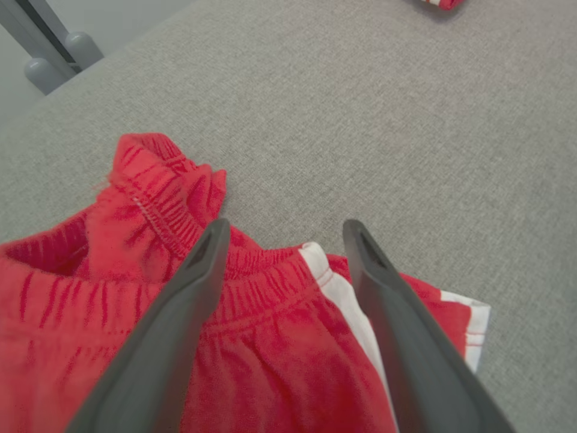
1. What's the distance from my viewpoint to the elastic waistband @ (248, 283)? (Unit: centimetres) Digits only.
11
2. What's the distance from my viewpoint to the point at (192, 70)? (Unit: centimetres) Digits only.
21
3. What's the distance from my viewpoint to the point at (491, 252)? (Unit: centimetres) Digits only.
15
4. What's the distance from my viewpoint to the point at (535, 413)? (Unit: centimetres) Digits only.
13
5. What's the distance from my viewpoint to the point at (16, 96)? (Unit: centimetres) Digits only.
41
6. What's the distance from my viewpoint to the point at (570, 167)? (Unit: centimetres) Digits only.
17
